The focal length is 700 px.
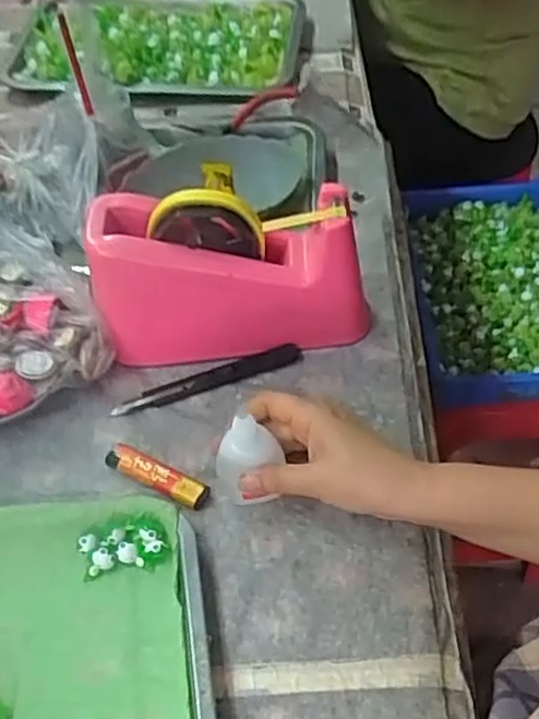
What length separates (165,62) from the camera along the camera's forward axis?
81.9cm

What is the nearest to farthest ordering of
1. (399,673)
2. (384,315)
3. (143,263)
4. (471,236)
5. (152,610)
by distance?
(399,673) < (152,610) < (143,263) < (384,315) < (471,236)

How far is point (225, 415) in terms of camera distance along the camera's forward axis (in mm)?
532

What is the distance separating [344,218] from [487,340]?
44.0cm

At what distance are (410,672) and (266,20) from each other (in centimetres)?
72.6

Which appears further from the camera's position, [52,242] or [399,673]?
[52,242]

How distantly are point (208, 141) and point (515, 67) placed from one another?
52.7cm

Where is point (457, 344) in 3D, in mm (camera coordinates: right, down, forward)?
(233, -9, 896)

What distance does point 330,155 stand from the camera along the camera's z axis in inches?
29.04

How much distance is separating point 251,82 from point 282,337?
352 millimetres

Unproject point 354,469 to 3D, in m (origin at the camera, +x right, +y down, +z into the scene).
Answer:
(0.052, 0.069, 0.422)

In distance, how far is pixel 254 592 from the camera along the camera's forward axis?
432 mm

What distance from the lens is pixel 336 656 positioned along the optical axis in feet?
1.31

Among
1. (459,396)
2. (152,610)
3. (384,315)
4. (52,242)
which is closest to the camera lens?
(152,610)

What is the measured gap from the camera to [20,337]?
53.8 cm

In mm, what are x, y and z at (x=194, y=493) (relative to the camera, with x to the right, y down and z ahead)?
(-51, 95, 478)

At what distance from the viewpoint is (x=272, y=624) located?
416 millimetres

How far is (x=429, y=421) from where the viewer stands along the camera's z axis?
536mm

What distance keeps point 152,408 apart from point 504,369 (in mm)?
497

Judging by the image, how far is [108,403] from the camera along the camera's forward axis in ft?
1.81

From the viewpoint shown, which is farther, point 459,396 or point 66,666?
point 459,396

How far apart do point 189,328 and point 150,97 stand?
337 mm

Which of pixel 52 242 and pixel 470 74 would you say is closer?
pixel 52 242
